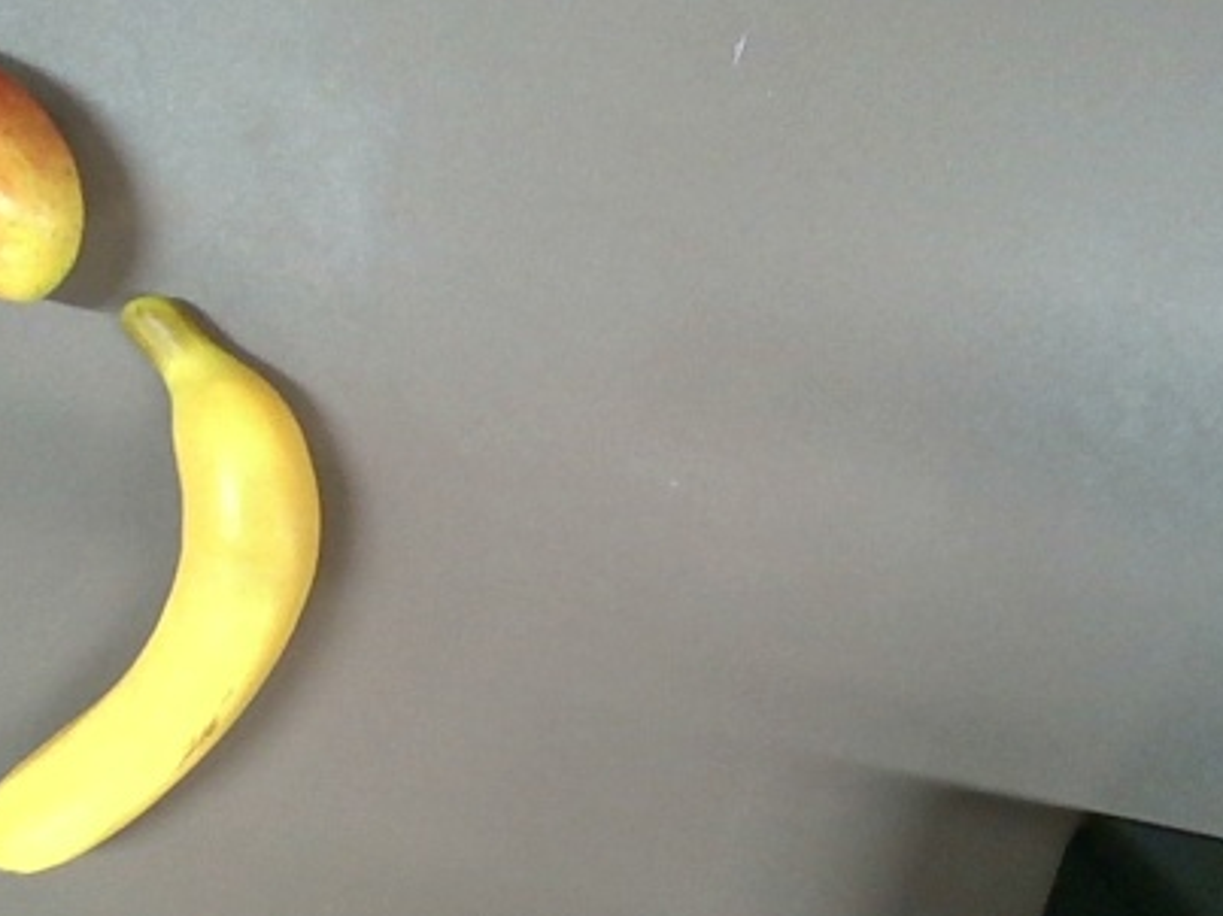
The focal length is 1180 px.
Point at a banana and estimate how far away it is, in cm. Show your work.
Pixel: (177, 608)
Endpoints: (101, 841), (244, 361)
Size in pixels = sqrt((244 - 101)^2 + (841 - 361)^2) = 501 px
Real size: about 15.6 cm
Depth = focal length * real size / size in pixels = 1180 * 15.6 / 501 = 36.7 cm
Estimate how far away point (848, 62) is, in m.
0.33
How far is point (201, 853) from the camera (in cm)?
40.3
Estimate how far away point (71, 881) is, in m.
0.41
